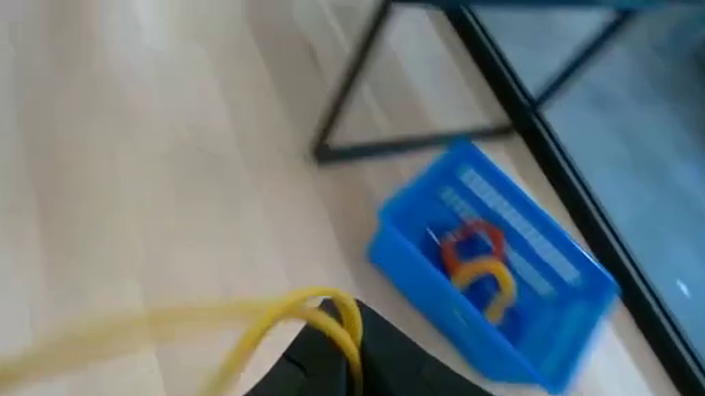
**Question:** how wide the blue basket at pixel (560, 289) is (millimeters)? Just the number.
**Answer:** 152

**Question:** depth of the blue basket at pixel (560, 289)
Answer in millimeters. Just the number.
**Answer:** 337

